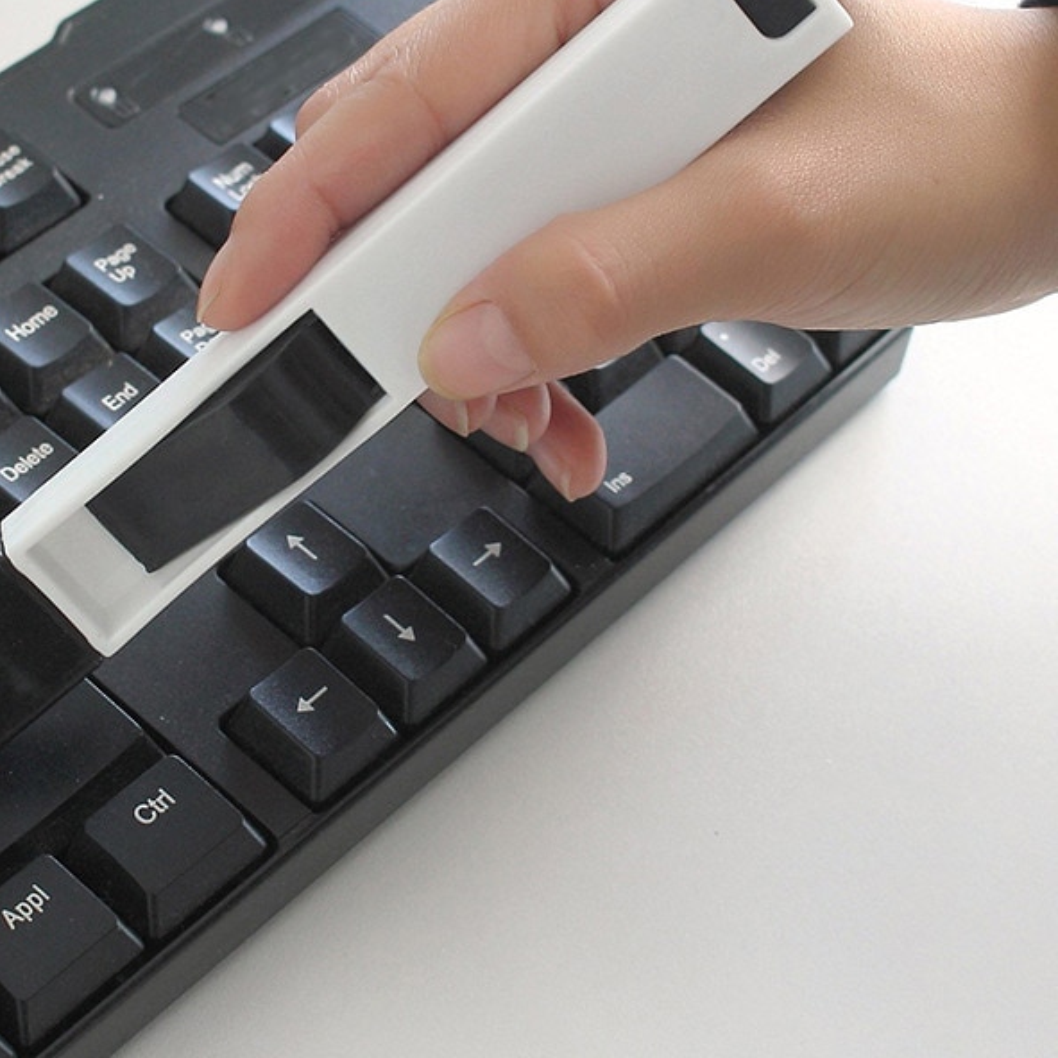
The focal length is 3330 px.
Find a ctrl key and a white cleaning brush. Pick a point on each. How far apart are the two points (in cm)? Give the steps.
Ctrl key: at (165, 847), depth ≈ 44.7 cm
White cleaning brush: at (321, 355), depth ≈ 43.7 cm
Offset across the image ≈ 6.9 cm
Depth offset = 44.7 - 43.7 = 1.0 cm
Distance = √(offset across the image² + depth offset²) = √(6.9² + 1.0²) = 7.0 cm
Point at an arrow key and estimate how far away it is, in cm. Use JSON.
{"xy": [310, 727], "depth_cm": 46.0}
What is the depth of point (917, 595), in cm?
50.3
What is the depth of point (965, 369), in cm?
53.7
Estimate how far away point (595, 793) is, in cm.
47.6
